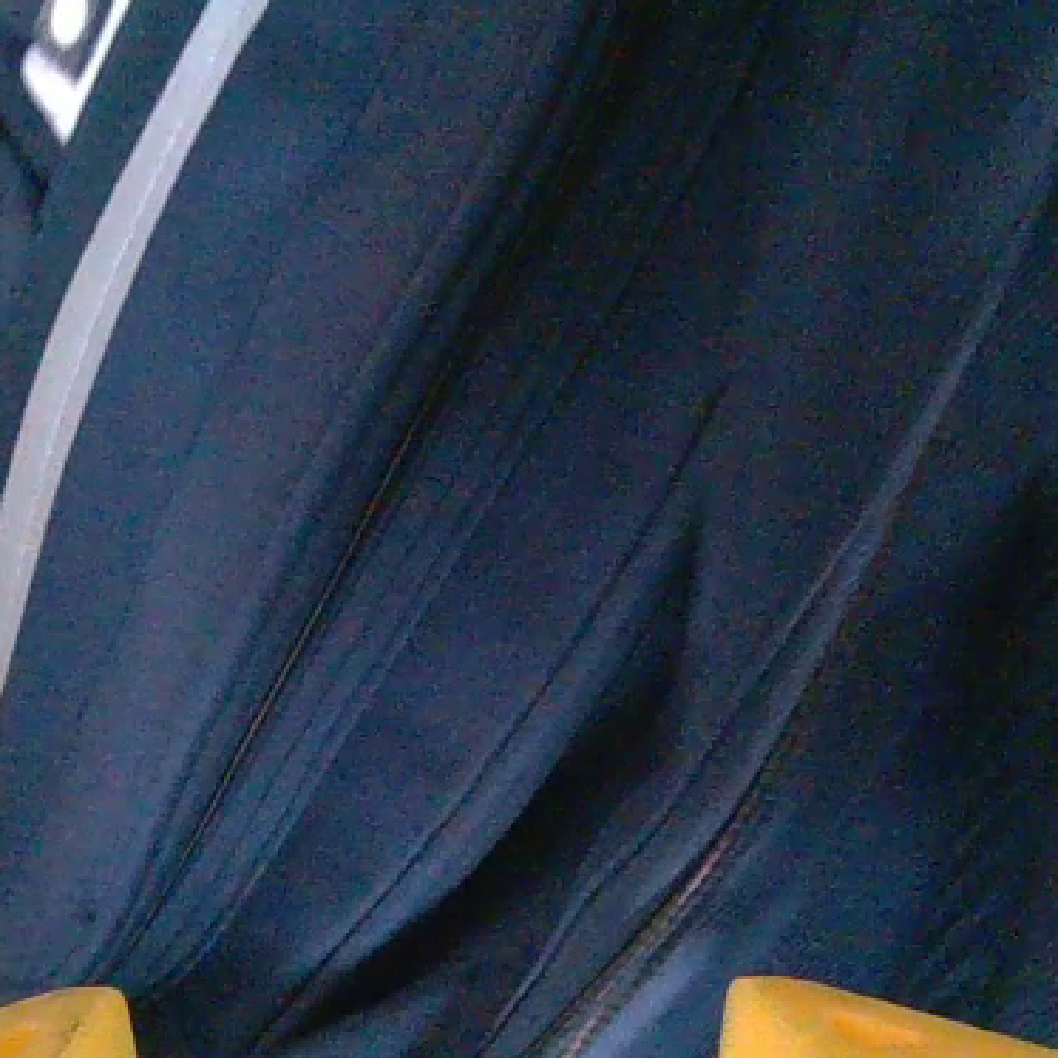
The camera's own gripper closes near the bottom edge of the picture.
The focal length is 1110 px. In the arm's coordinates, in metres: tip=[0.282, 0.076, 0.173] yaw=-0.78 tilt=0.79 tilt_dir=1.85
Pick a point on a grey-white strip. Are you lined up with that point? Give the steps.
Grey-white strip: pixel (137, 216)
Spot straight below the gripper: (859, 794)
Offset right in the picture ~ -0.101 m
Offset up in the picture ~ 0.096 m
Picture right, in the arm's axes = (cos(yaw), sin(yaw)) = (cos(-0.78), sin(-0.78)) = (0.711, -0.703)
Picture up, in the arm's axes = (-sin(yaw), cos(yaw)) = (0.703, 0.711)
Move = offset right * picture right + offset up * picture up = -0.101 * (0.711, -0.703) + 0.096 * (0.703, 0.711) = (-0.004, 0.139) m
Target = tip + move = (0.282, 0.076) + (-0.004, 0.139) = (0.278, 0.215) m
Distance to move = sqrt((-0.004)**2 + 0.139**2) = 0.139 m
Lined up (within 0.02 m)? 0.139 >= 0.02, so no
